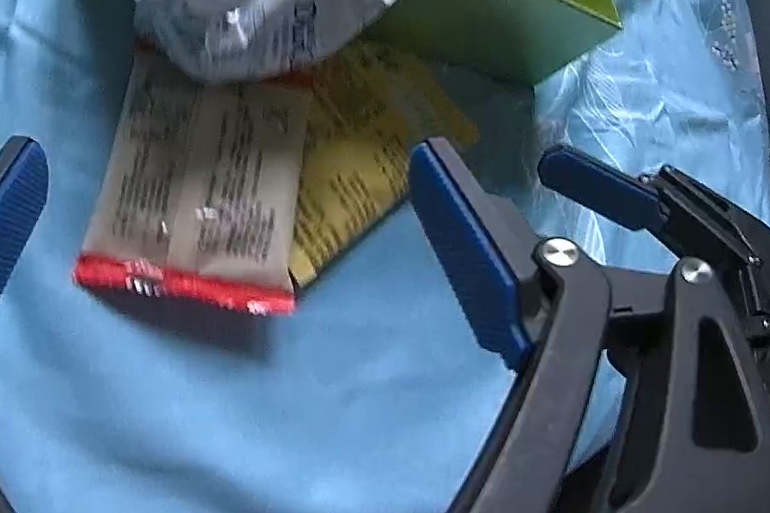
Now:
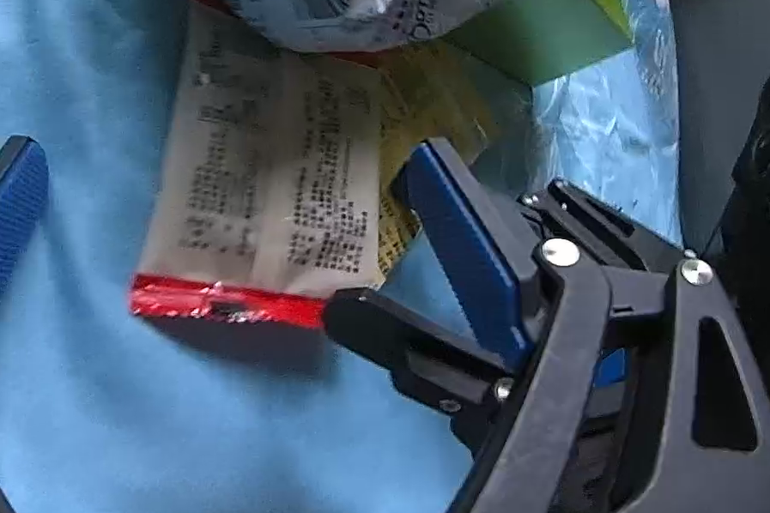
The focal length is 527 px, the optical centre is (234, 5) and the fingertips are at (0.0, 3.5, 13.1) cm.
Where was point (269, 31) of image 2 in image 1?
[186, 69]
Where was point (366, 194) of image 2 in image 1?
[279, 195]
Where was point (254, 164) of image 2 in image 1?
[170, 172]
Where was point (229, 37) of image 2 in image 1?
[161, 76]
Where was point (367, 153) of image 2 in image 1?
[282, 161]
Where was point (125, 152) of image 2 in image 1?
[78, 167]
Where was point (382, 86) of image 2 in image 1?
[314, 103]
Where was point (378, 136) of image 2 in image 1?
[301, 147]
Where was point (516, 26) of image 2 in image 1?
[493, 31]
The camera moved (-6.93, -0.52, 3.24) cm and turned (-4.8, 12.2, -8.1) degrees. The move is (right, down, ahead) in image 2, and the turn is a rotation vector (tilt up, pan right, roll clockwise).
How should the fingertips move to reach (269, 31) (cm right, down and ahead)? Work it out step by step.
In image 1: (186, 69)
Lens distortion: small
With the camera's turn undone = (186, 69) rotated by (4.8, -12.2, 8.1) degrees = (64, 11)
Disparity in x = 64 - 269 = -205 px
Pixels from centre = 64 - 234 = -170 px
Depth = (focal length * move right - pixels from centre * move ahead) / disparity = (527 * (-6.93) - (-170) * 3.24) / (-205) = (-3652.11 - (-550.8)) / (-205) = -3101.31 / (-205) = 15.1 cm
Right of the camera = (x - centre x) * depth / focal length = (269 - 234) * 15.1 / 527 = 1.0 cm
Down from the camera = (y - centre y) * depth / focal length = (31 - 5) * 15.1 / 527 = 0.7 cm
From the fingertips = (right, down, depth) - fingertips = (1.0, 0.7, 15.1) - (0.0, 3.5, 13.1) = (1.0, -2.8, 2.0) cm
Between the fingers? no
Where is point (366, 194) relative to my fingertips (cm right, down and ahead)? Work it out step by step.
In image 1: (279, 195)
Lens distortion: noticeable, but triangulation still works here
With the camera's turn undone = (279, 195) rotated by (4.8, -12.2, 8.1) degrees = (143, 144)
Disparity in x = 143 - 366 = -223 px
Pixels from centre = 143 - 234 = -91 px
Depth = (focal length * move right - pixels from centre * move ahead) / disparity = (527 * (-6.93) - (-91) * 3.24) / (-223) = (-3652.11 - (-294.84)) / (-223) = -3357.27 / (-223) = 15.1 cm
Right of the camera ~ 4.1 cm
Down from the camera ~ 5.8 cm
From the fingertips = (right, down, depth) - fingertips = (4.1, 5.8, 15.1) - (0.0, 3.5, 13.1) = (4.1, 2.3, 2.0) cm
Between the fingers? no
